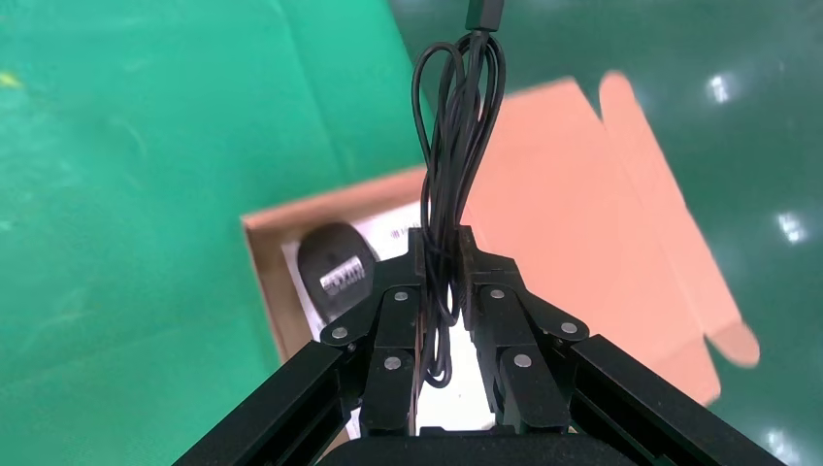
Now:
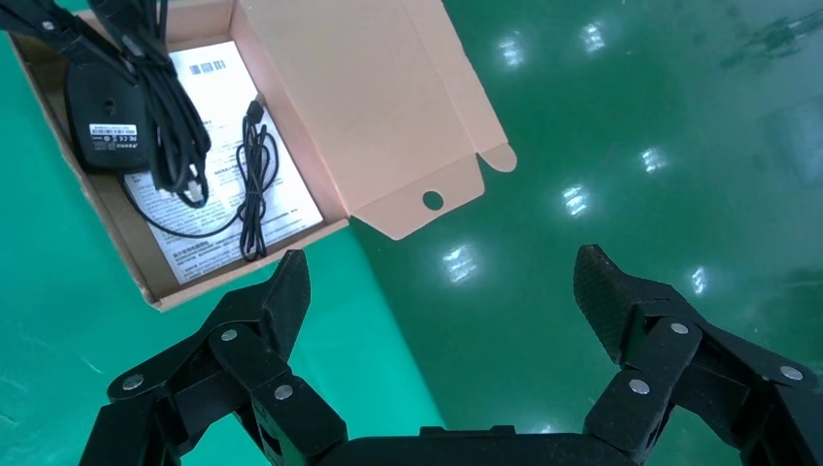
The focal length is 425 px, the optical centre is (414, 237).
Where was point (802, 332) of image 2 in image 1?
out of view
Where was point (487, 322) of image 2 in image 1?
out of view
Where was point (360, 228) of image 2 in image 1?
hidden
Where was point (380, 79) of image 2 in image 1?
[595, 250]
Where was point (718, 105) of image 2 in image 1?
out of view
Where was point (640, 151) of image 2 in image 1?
out of view
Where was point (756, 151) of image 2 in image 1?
out of view
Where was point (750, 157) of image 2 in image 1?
out of view
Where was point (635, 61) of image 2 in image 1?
out of view
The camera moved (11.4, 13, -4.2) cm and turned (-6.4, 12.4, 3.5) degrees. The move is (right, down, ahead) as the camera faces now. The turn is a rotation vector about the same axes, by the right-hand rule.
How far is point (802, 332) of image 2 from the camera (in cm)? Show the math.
In image 1: out of view, so can't triangulate
Estimated depth ~ 88.6 cm
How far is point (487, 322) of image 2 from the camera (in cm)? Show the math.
In image 1: out of view, so can't triangulate
Estimated depth ~ 54.2 cm
